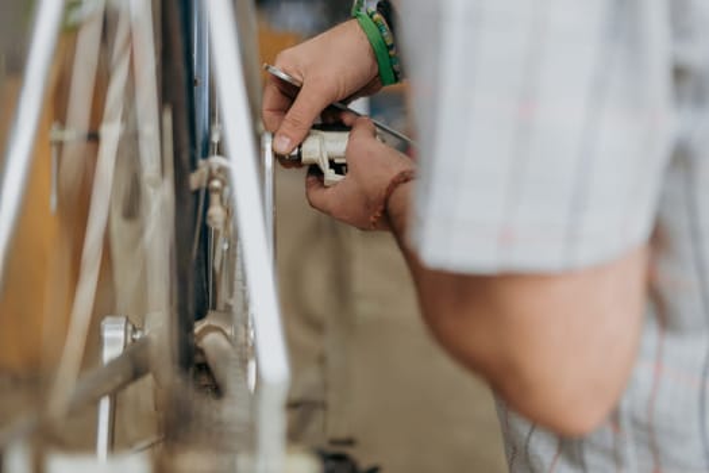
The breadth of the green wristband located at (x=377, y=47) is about 1.1 centimetres.
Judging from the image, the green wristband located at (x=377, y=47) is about 6.5 centimetres long.
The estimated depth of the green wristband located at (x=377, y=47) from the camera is 110.8 centimetres.
